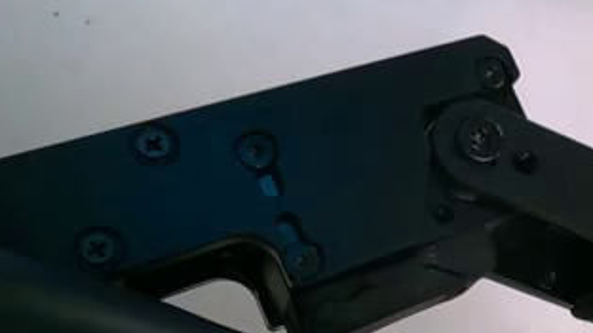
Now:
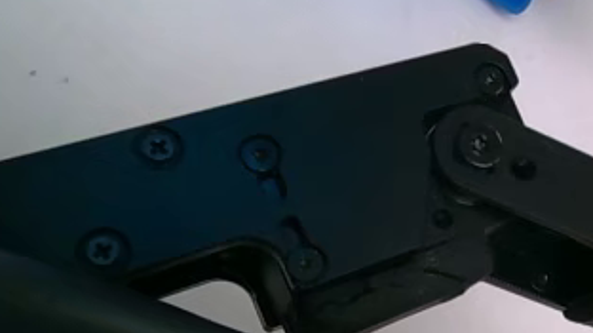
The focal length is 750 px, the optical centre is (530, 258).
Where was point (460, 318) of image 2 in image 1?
hidden
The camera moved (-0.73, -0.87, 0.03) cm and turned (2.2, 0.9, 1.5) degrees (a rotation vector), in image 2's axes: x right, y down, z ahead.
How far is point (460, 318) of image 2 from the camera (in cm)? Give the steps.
Match in image 1: hidden, so can't triangulate
Depth ≈ 27.1 cm
